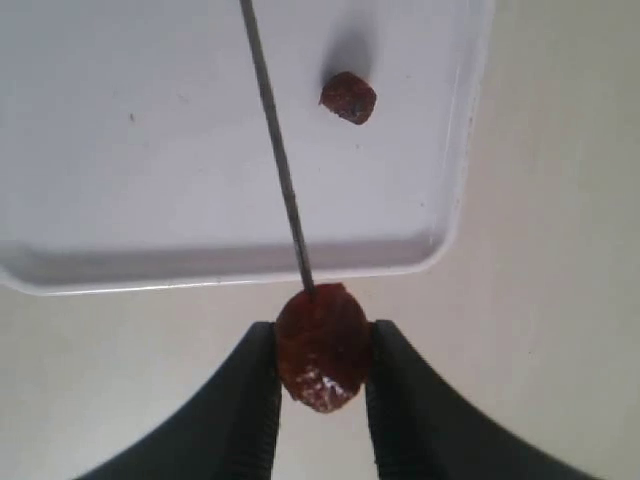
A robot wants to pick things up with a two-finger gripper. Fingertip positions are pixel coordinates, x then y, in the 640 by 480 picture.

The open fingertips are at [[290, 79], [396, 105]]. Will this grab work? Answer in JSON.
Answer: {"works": true}

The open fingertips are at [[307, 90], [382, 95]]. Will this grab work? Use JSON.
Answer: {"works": true}

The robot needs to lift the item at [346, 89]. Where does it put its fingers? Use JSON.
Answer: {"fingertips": [[326, 133], [365, 57]]}

